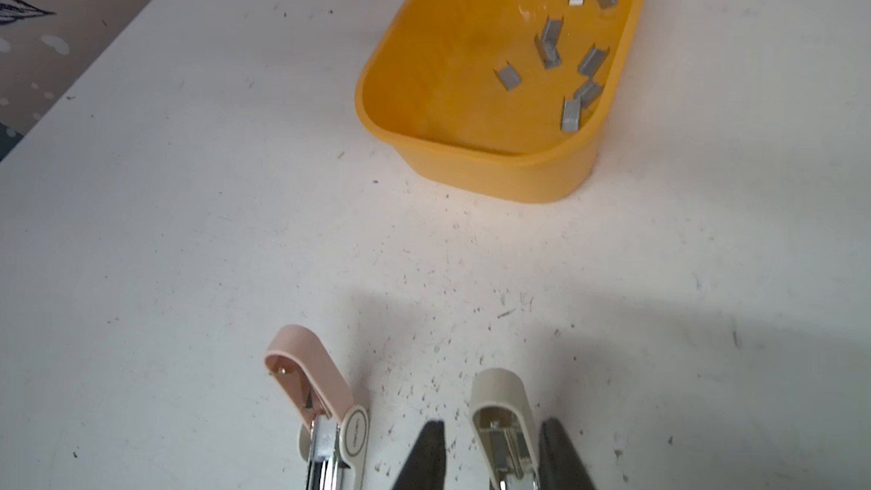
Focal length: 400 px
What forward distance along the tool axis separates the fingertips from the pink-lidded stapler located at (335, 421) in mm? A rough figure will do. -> 80 millimeters
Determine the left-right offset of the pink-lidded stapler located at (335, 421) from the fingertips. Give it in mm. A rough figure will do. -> left 80 millimeters
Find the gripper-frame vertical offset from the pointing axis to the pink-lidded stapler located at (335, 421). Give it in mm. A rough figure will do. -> down 100 millimeters
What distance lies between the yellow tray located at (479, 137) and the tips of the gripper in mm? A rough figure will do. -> 231 millimeters
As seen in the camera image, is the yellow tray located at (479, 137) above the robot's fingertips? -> yes
